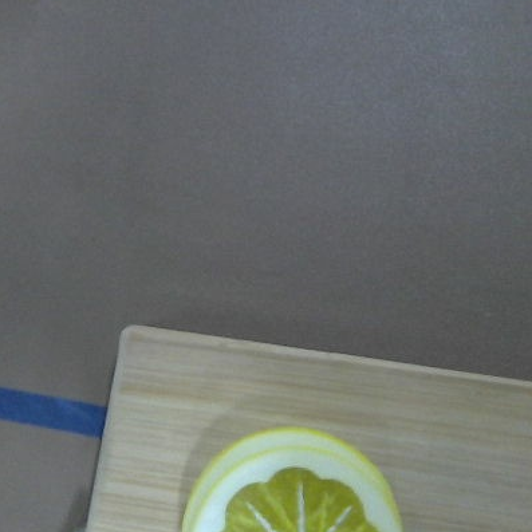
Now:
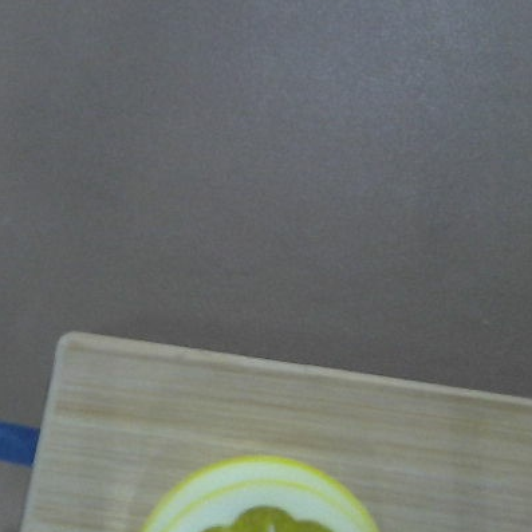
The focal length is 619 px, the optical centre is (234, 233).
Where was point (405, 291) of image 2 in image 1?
[415, 289]
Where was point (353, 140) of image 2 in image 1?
[369, 157]
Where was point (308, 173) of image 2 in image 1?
[330, 187]
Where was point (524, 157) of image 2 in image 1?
[522, 170]
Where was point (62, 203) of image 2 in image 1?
[119, 215]
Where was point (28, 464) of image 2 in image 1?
[96, 435]
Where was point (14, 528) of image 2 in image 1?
[86, 488]
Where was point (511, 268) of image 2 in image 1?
[509, 268]
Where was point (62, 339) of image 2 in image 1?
[124, 331]
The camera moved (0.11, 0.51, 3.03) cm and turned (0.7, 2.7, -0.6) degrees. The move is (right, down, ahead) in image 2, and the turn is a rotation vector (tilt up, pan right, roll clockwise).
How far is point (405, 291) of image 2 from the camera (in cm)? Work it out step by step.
Match in image 1: (415, 289)
Lens distortion: small
With the camera's turn undone = (415, 289) rotated by (-0.7, -2.7, 0.6) degrees = (383, 298)
Shift in x = 383 - 405 = -22 px
Pixels from centre = 383 - 234 = 149 px
Depth = (focal length · move right - pixels from centre · move ahead) / shift = (619 · 0.11 - 149 · 3.03) / (-22) = (68.09 - 451.47) / (-22) = -383.38 / (-22) = 17.4 cm
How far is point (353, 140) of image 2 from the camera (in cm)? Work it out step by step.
Match in image 1: (369, 157)
Lens distortion: small
With the camera's turn undone = (369, 157) rotated by (-0.7, -2.7, 0.6) degrees = (339, 167)
Shift in y = 167 - 140 = 27 px
Pixels from centre = 167 - 233 = -66 px
Depth = (focal length · move down - pixels from centre · move ahead) / shift = (619 · 0.51 - (-66) · 3.03) / 27 = (315.69 - (-199.98)) / 27 = 515.67 / 27 = 19.1 cm
